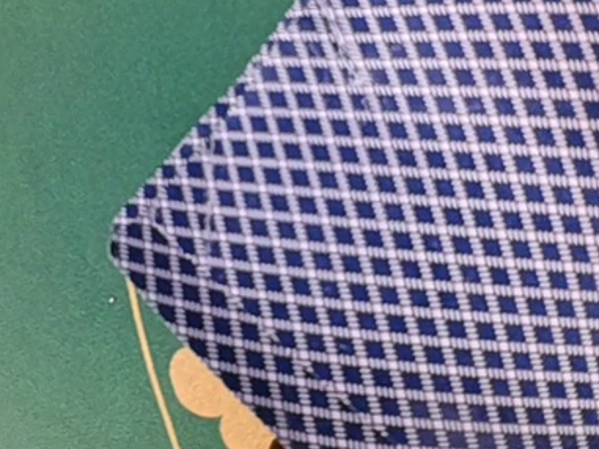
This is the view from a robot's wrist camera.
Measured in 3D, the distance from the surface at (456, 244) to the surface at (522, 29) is three centimetres.
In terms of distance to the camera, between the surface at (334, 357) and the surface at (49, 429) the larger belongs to the surface at (49, 429).
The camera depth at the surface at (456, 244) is six centimetres.
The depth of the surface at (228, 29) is ten centimetres.
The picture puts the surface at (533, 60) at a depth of six centimetres.
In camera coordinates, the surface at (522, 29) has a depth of six centimetres.
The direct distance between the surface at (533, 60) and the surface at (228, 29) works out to six centimetres.
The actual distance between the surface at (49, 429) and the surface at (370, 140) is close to eleven centimetres.
